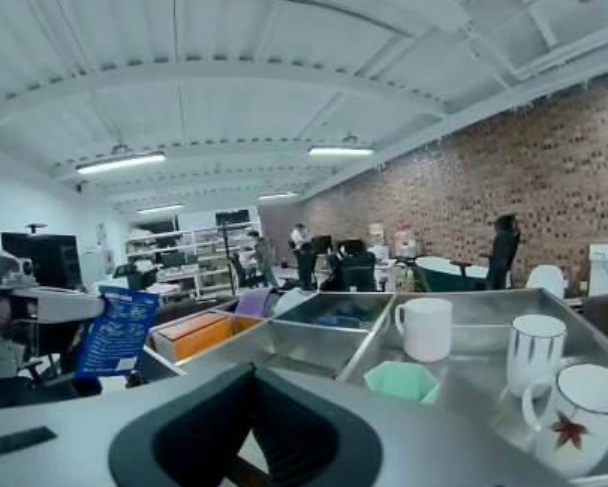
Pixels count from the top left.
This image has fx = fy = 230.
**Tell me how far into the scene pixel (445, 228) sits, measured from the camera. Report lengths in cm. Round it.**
331 centimeters.

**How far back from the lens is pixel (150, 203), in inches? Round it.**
148 inches.

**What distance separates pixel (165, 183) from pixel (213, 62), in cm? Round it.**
286 centimeters.

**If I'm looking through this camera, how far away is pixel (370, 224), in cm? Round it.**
460 centimeters.

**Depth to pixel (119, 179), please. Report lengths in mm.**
3208 millimeters.

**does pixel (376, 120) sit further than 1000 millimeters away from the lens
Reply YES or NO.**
YES.

